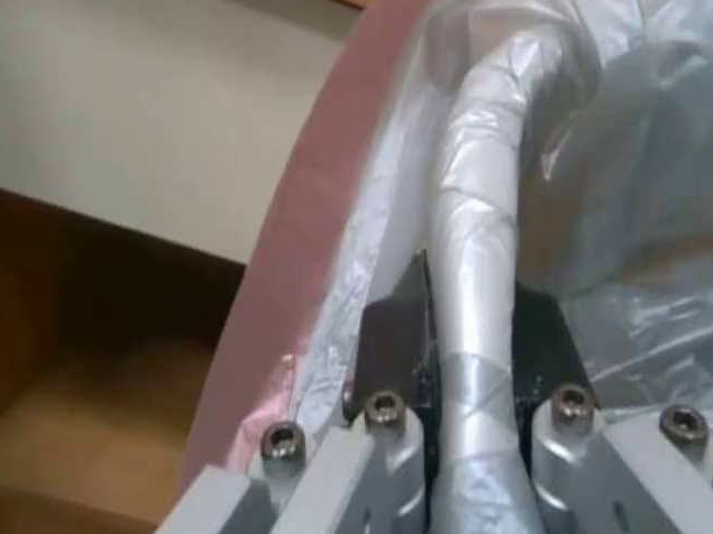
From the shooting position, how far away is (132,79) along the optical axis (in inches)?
14.09

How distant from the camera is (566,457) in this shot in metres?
0.090

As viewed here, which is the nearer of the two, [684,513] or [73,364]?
[684,513]

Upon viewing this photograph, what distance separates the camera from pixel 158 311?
694 millimetres

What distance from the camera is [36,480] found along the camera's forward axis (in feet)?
1.659

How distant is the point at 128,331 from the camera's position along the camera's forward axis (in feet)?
2.157

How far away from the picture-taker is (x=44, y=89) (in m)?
0.366

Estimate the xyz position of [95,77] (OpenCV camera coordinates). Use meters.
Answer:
(-0.166, -0.091, 0.360)

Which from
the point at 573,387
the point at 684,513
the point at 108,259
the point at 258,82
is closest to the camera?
the point at 684,513

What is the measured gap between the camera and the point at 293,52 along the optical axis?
34.1 centimetres

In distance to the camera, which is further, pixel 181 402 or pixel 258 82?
pixel 181 402

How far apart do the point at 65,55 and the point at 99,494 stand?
0.982ft

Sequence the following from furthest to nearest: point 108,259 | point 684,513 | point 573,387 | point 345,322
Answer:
point 108,259
point 345,322
point 573,387
point 684,513

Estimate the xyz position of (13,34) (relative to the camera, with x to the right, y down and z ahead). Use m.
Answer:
(-0.214, -0.110, 0.355)

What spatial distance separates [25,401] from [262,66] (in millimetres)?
391

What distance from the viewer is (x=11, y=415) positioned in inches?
21.50

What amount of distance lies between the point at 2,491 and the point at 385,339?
512 mm

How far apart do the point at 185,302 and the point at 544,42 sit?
652 millimetres

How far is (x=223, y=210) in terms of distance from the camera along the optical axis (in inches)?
15.08

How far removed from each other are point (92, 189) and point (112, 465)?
234 millimetres

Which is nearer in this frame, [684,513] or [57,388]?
[684,513]

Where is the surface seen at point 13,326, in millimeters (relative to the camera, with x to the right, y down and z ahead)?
(-316, 41, 531)

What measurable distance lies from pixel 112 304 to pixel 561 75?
0.657 meters
